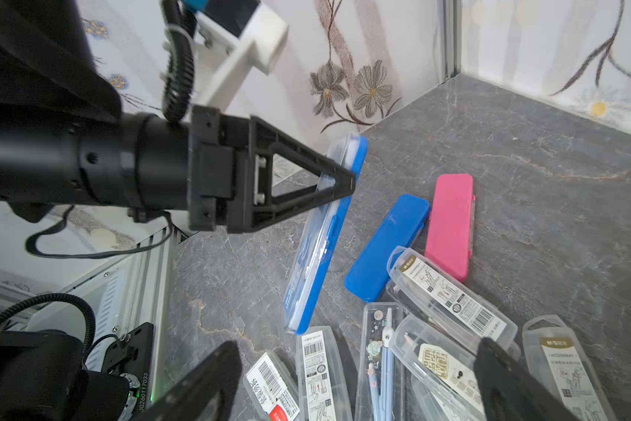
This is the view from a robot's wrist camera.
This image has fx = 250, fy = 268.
**Would a robot be mistaken if it reported that the white label located at (467, 309) appears right of the barcode sticker located at (279, 405) in the camera image?**
no

**Turn the image a quarter turn anticlockwise: which of the barcode sticker located at (279, 405) or the white label located at (467, 309) is then nearer the right-hand edge?**
the barcode sticker

**Would the white label located at (467, 309) appear on the left or right if this photo were shown unmirrored?**
right

**A curtain is lowered over the photo from its top edge. Which of the white label located at (467, 309) or the barcode sticker located at (279, 405) gets covered first?**
the white label

